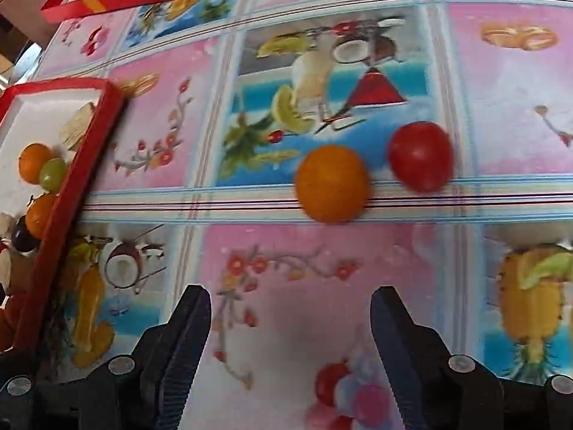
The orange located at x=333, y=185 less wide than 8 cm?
yes
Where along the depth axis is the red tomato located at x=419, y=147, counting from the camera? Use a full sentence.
The estimated depth of the red tomato located at x=419, y=147 from the camera is 15.1 cm.
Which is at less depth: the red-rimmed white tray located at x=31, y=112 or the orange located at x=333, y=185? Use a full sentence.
In this photo, of the red-rimmed white tray located at x=31, y=112 and the orange located at x=333, y=185, the one closer to the camera is the orange.
